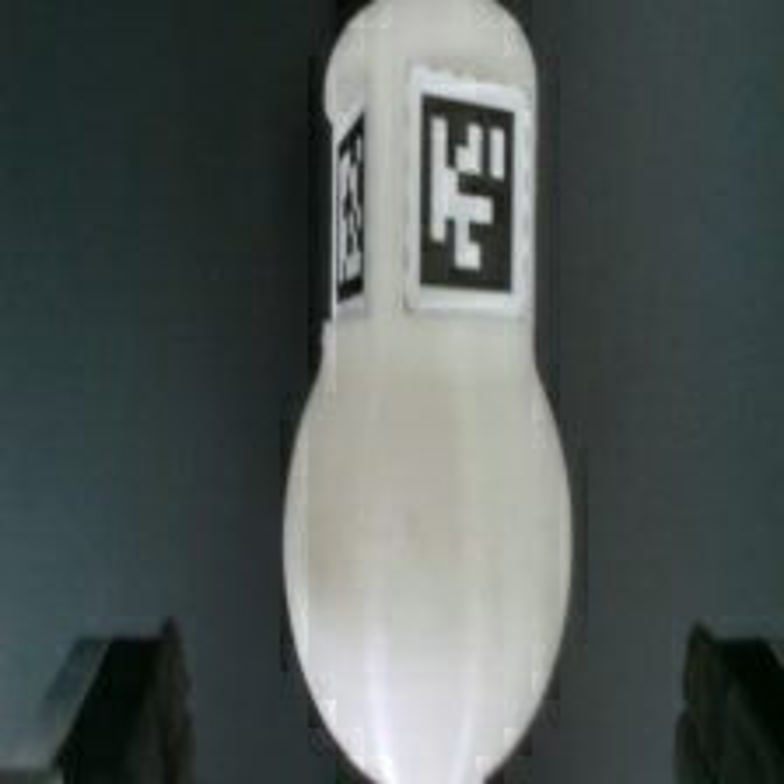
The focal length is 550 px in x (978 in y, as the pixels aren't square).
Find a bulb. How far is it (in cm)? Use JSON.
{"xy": [428, 530], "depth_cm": 9.5}
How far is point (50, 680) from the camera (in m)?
0.149
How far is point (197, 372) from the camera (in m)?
0.144
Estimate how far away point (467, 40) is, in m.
0.099
